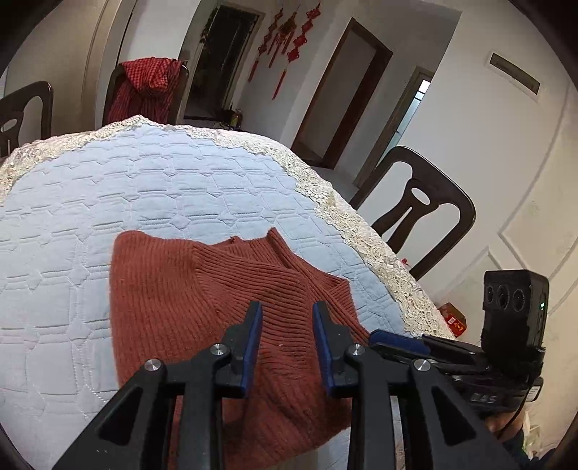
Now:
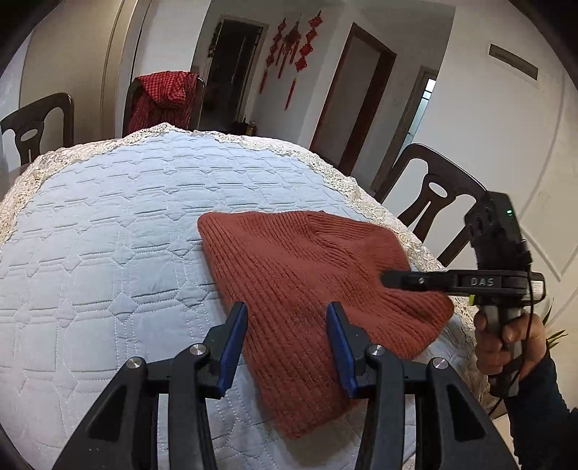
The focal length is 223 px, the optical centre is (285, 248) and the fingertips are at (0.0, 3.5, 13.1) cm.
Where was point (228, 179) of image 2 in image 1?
[191, 183]
